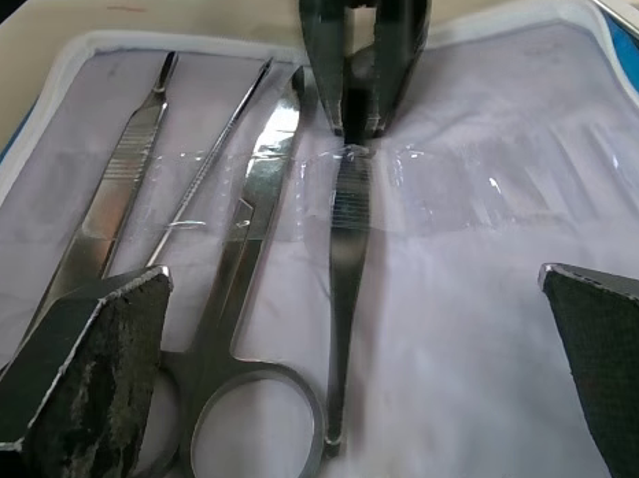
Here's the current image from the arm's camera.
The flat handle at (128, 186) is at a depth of 0.127 m.
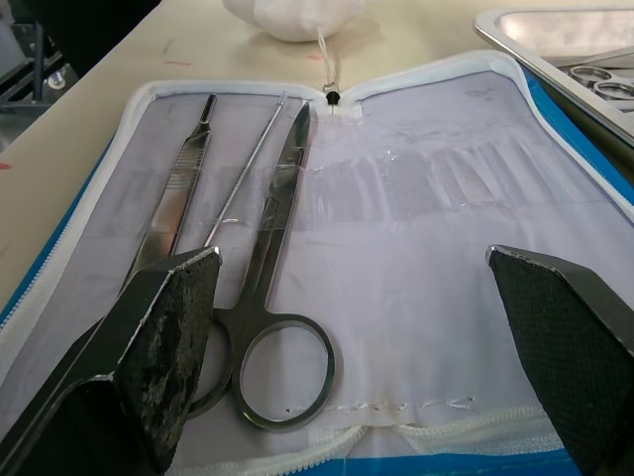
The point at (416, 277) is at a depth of 0.105 m.
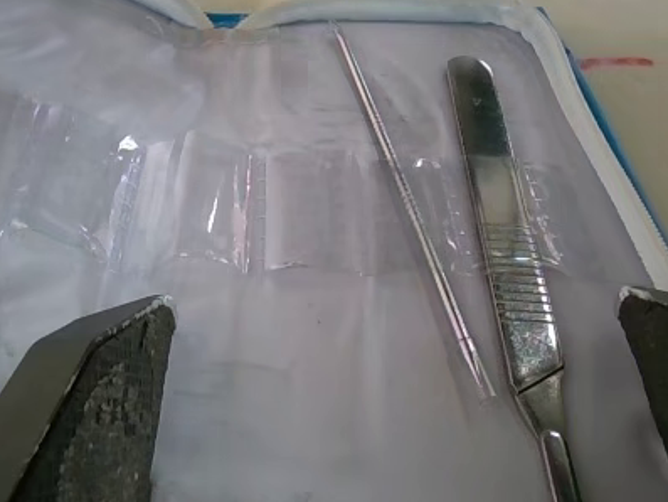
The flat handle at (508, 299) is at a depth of 0.105 m.
